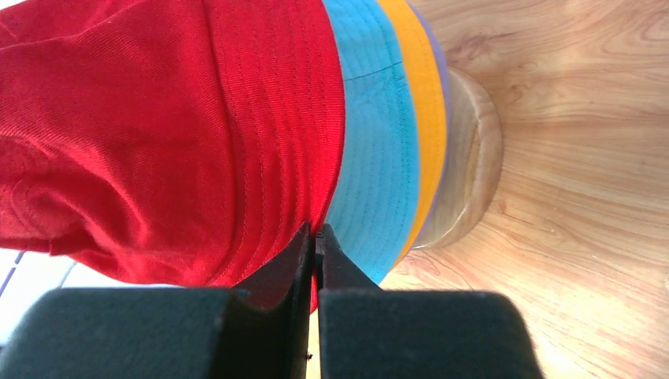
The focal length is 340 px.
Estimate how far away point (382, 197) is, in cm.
16.6
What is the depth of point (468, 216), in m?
0.24
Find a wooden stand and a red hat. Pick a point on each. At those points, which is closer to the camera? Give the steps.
Wooden stand: at (470, 181), depth ≈ 24.4 cm
Red hat: at (173, 96), depth ≈ 14.0 cm
Comparison: 14.0 < 24.4
Closer to the camera: red hat
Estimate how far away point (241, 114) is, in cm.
14.2
